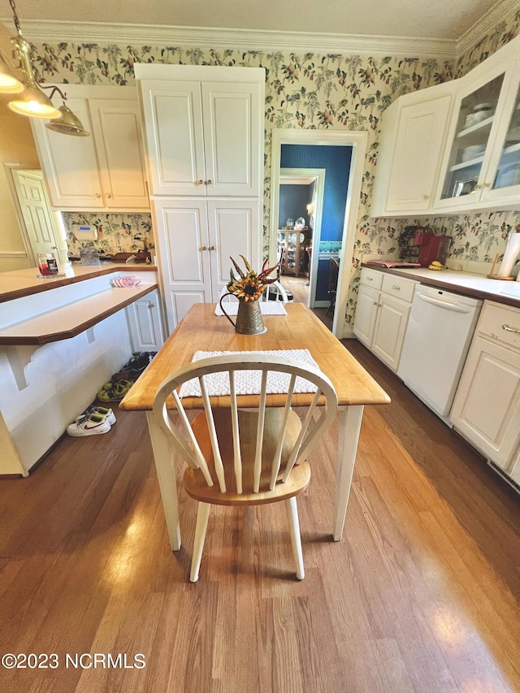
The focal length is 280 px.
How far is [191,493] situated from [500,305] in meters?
1.66

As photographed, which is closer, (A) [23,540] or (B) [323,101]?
(A) [23,540]

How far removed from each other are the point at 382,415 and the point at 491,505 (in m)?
0.75

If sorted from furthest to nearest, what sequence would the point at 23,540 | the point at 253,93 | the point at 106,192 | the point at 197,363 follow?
the point at 106,192 → the point at 253,93 → the point at 23,540 → the point at 197,363

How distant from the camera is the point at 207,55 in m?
2.42

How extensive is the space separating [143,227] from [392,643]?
11.2 ft

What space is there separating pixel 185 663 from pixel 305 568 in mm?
482

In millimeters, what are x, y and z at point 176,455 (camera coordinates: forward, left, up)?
(1641, 495, -648)

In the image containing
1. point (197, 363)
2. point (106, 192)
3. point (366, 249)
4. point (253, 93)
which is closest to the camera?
point (197, 363)

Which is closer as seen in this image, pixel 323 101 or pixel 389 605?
pixel 389 605

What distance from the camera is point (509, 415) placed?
1.35 meters

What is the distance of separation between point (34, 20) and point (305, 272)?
640cm

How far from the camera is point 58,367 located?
5.59 ft

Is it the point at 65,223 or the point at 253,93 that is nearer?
the point at 253,93

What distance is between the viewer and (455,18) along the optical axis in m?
2.17

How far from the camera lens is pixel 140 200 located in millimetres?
2609

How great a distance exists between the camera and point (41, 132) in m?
2.38

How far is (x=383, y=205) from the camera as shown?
2.71m

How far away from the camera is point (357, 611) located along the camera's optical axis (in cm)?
96

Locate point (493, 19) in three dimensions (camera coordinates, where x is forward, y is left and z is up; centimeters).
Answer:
(210, -178, 249)

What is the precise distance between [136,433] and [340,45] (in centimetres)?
361

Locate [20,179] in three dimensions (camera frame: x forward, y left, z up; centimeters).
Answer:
(357, 310, 216)

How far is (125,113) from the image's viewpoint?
7.75ft
